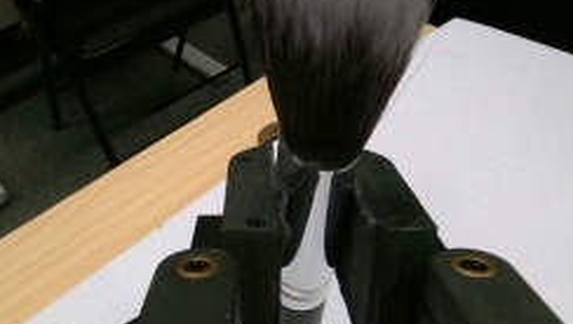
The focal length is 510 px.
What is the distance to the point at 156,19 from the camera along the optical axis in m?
1.09

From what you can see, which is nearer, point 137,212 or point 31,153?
point 137,212

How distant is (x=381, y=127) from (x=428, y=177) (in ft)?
0.22

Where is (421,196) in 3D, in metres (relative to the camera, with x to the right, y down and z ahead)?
(0.099, 0.025, 0.375)

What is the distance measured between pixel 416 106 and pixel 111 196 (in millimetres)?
272

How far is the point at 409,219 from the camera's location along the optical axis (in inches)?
3.26

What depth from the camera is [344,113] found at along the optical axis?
8.0 cm

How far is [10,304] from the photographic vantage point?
0.35m

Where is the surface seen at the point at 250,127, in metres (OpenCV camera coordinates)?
(-0.034, -0.031, 0.477)

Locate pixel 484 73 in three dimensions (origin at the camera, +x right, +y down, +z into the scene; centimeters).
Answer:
(18.4, -8.1, 48.3)

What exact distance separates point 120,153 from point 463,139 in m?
1.11

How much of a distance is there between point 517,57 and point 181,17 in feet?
2.61

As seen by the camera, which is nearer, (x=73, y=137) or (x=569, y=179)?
(x=569, y=179)

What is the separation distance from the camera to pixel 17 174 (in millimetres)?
1353

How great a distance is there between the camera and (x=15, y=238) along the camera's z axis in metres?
0.39

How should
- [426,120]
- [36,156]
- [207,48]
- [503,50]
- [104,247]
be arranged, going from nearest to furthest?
[104,247] < [426,120] < [503,50] < [36,156] < [207,48]

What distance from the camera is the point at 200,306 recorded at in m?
0.07

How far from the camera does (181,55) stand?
165.4 centimetres

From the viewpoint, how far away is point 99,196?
0.42 metres

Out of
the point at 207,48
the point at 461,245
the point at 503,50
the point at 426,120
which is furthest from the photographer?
the point at 207,48

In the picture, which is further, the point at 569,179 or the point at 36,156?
the point at 36,156

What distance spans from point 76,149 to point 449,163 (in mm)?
1247
